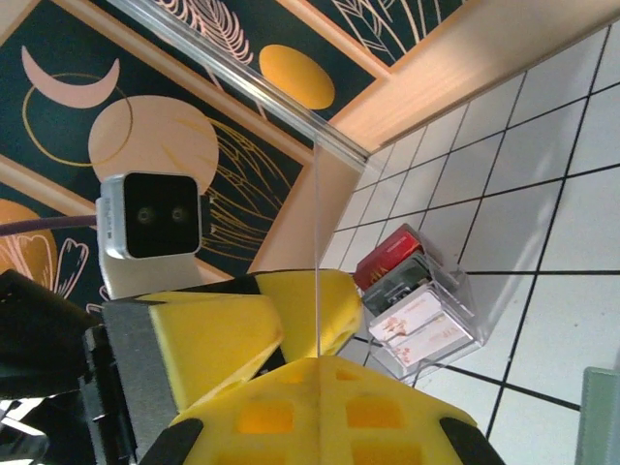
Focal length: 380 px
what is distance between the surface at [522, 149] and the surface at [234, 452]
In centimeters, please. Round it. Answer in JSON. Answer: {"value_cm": 47}
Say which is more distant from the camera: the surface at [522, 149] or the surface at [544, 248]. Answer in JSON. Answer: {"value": "surface at [522, 149]"}
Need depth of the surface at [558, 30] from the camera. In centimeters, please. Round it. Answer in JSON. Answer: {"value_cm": 47}
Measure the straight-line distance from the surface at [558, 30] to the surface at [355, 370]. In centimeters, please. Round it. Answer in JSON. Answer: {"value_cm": 57}
